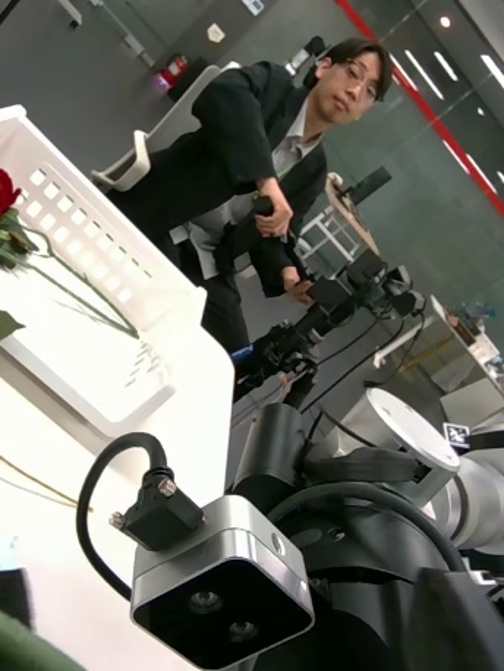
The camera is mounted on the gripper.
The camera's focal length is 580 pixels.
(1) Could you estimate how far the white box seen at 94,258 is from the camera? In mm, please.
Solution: around 809 mm
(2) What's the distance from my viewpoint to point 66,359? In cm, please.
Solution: around 67.7 cm
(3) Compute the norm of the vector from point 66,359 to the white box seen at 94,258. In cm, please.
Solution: around 19.2 cm
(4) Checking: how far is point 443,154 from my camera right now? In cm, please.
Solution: around 513.6 cm
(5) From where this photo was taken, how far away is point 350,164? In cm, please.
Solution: around 523.8 cm
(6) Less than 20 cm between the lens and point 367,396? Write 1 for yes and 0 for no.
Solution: 0
